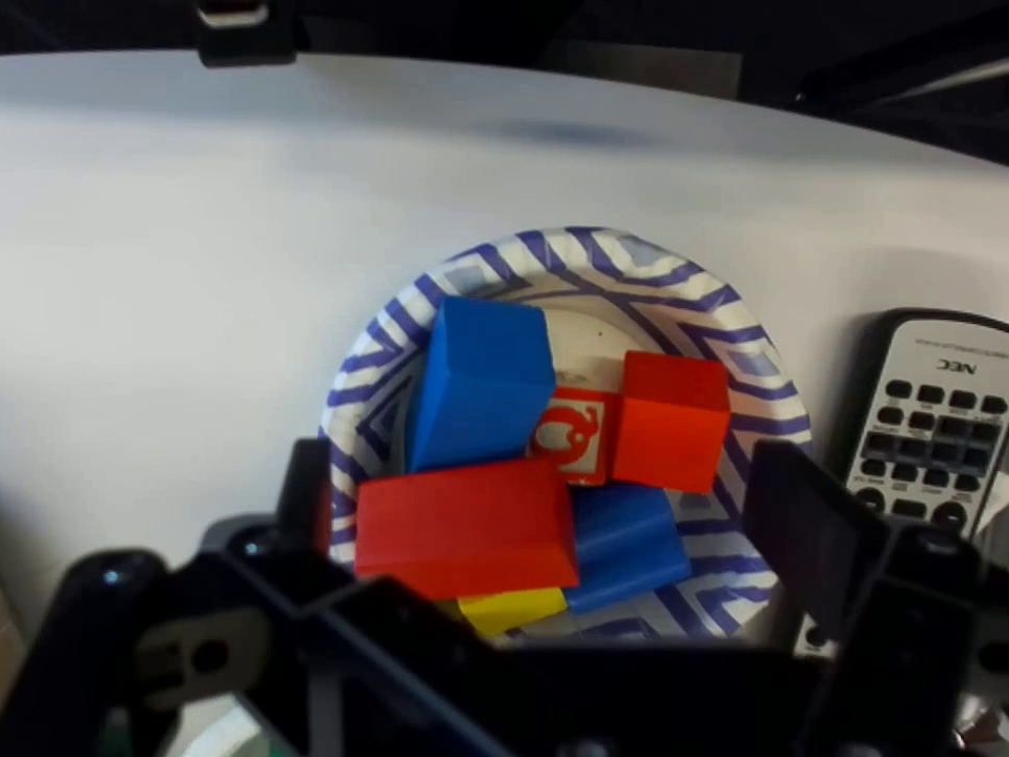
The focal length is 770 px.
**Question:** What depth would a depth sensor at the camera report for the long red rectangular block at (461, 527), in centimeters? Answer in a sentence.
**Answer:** The depth of the long red rectangular block at (461, 527) is 21.9 cm.

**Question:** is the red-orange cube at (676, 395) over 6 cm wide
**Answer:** no

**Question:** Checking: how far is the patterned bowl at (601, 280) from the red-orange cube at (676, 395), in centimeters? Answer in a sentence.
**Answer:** The distance separating the patterned bowl at (601, 280) and the red-orange cube at (676, 395) is roughly 4.1 cm.

